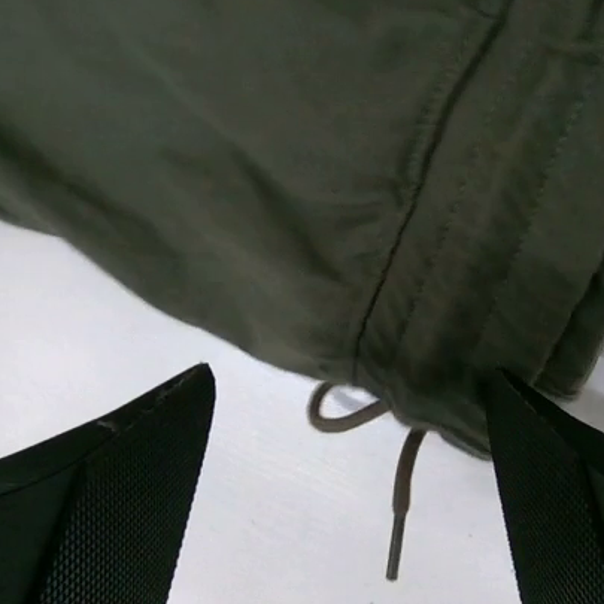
Q: Would a gripper nudging the drawstring @ <400, 488> straight to the image's vertical midline push it right or left? Answer in JSON.
A: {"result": "left"}
Q: With columns numbered from the right edge, is the column shift that would bring the drawstring @ <400, 488> to the centre negative or positive? Answer in JSON.
A: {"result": "positive"}
